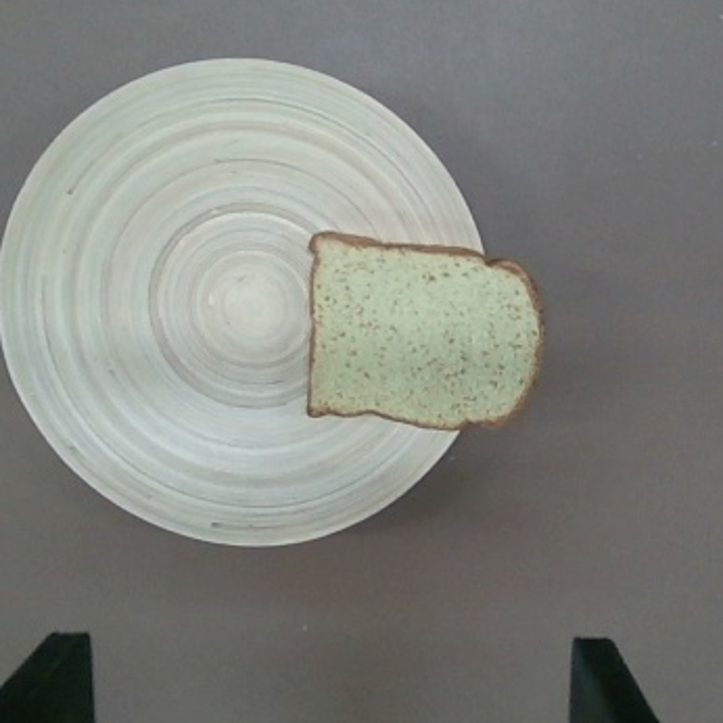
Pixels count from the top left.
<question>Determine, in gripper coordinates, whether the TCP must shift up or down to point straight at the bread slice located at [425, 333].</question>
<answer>To aim directly at the bread slice located at [425, 333], the end effector must shift, in its own frame, up.</answer>
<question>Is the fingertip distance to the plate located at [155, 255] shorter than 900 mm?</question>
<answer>Yes</answer>
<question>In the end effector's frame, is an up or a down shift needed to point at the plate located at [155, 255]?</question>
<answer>In the gripper's own frame, pointing straight at the plate located at [155, 255] requires the gripper to move up.</answer>
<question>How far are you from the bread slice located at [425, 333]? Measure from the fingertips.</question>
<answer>The bread slice located at [425, 333] is 32.8 cm away.</answer>
